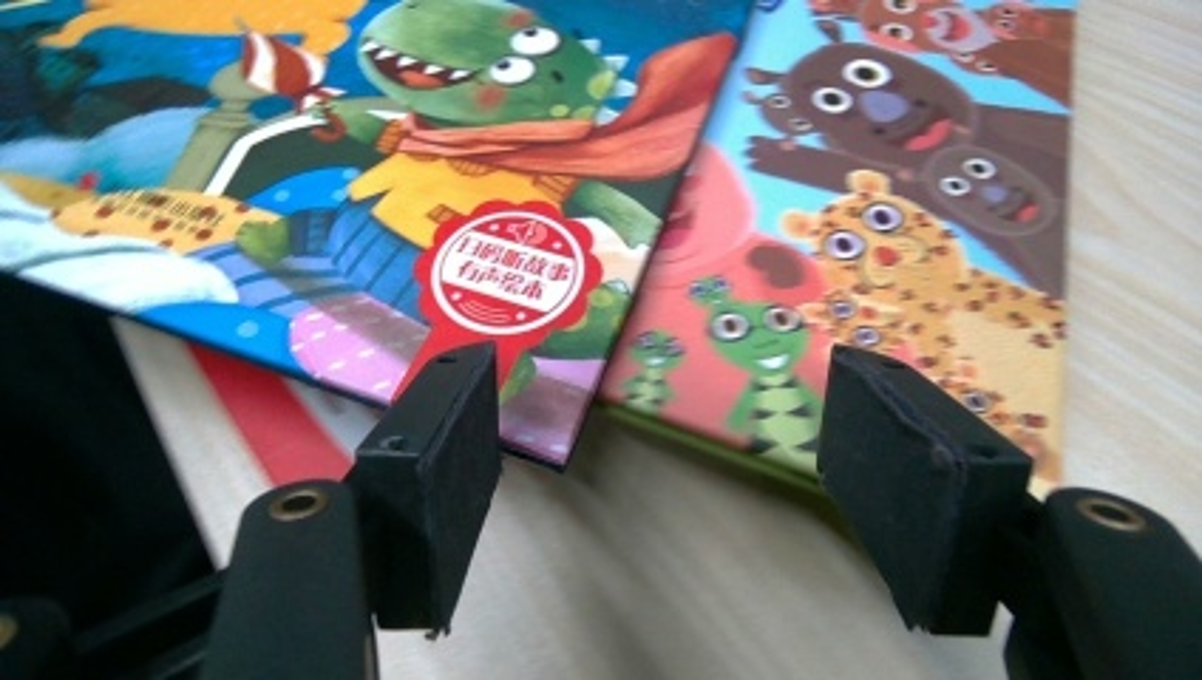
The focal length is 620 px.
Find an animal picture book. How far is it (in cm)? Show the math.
Location: (868, 219)
Edges: (663, 235), (1065, 245)
Size in the image = √((1065 − 663)² + (245 − 235)²) = 402 px
Physical size ≈ 8.9 cm
Depth = focal length × physical size ÷ size in the image = 620 × 8.9 ÷ 402 = 13.7 cm
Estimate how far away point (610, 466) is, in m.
0.142
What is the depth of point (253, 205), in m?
0.130
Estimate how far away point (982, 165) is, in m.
0.148
